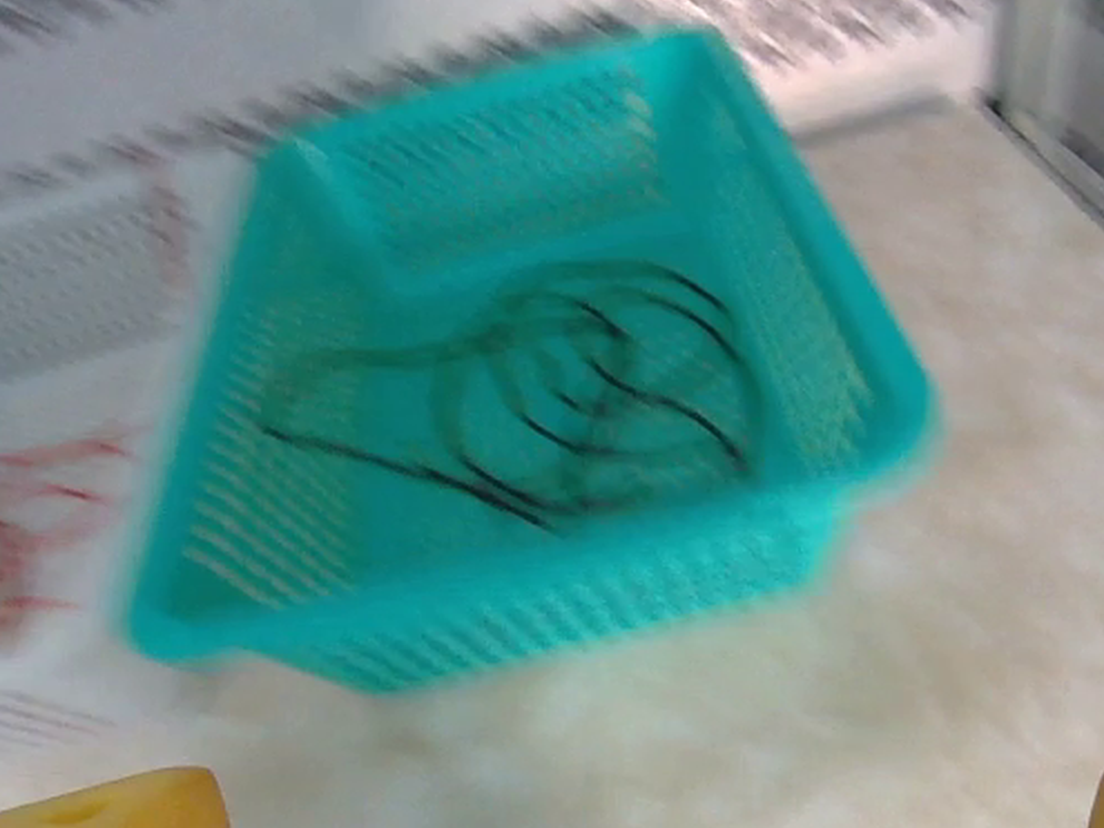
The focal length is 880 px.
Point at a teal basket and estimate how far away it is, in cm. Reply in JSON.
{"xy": [556, 371], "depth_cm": 46.1}
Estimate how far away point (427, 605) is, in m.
0.250
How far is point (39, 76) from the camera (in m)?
0.499
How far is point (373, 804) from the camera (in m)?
0.324
